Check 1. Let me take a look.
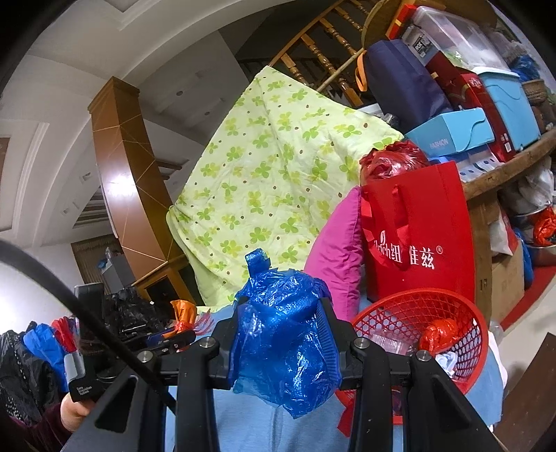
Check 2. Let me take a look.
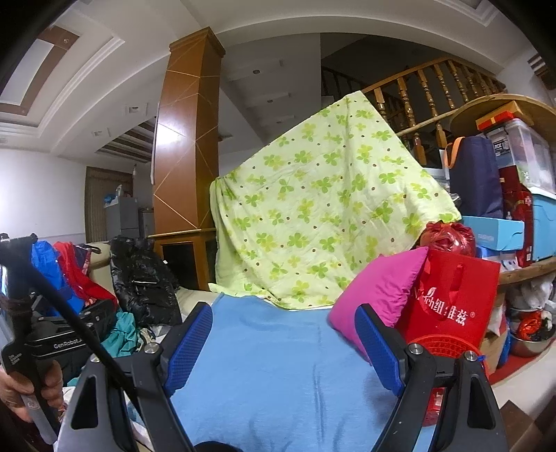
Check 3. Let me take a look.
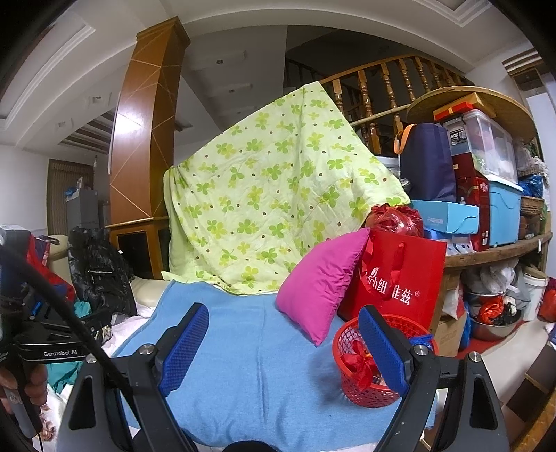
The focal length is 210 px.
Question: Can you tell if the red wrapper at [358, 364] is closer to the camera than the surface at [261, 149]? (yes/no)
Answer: Yes

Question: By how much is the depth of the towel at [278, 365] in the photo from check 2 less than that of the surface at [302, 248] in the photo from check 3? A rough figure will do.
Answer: 63 cm

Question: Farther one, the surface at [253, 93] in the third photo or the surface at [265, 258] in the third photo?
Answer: The surface at [253, 93] in the third photo

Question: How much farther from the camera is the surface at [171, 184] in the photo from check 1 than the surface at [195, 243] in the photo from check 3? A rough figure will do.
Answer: 268 cm

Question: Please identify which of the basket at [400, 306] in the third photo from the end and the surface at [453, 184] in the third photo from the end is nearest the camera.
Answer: The surface at [453, 184] in the third photo from the end

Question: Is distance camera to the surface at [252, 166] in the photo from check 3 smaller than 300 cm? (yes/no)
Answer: Yes

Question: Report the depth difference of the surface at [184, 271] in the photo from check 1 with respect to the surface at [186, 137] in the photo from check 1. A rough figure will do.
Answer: -165 cm

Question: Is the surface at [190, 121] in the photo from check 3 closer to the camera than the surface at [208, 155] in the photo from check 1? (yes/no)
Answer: No

